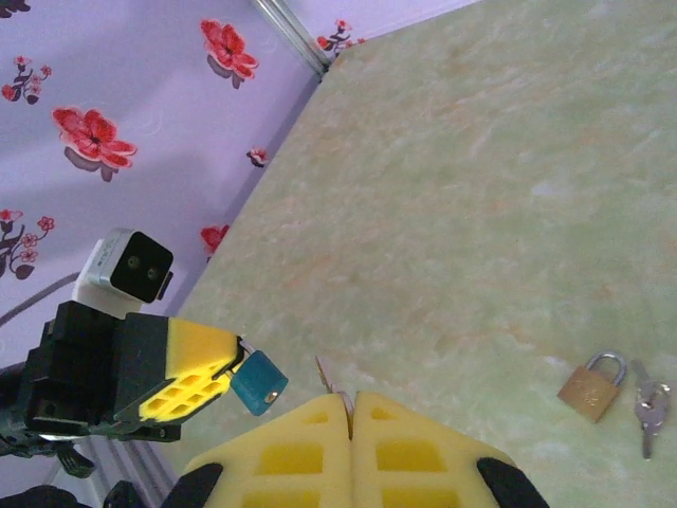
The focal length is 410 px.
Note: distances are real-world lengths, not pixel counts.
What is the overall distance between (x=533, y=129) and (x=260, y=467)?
1.329 feet

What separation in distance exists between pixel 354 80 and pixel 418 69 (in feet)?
0.449

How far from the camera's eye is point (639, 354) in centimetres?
24.6

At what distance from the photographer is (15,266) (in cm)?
57.4

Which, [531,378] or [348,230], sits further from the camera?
[348,230]

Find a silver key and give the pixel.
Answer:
(325, 378)

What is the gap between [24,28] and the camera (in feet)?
1.785

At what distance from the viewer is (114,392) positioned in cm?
22.8

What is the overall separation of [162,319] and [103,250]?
0.080 m

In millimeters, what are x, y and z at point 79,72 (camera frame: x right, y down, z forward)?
(-379, -264, 590)

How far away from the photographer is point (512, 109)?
417mm

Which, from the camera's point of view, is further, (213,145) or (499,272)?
(213,145)

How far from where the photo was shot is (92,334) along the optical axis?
23.5 cm

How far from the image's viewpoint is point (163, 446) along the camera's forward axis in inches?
19.51

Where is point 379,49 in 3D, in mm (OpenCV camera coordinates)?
(62, -339, 676)

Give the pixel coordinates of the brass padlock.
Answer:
(589, 388)

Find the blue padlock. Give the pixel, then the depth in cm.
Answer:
[259, 383], 21.3 cm

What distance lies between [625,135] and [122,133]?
2.150 ft

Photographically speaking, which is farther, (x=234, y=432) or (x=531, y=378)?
(x=234, y=432)

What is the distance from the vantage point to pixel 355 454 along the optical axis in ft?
0.214
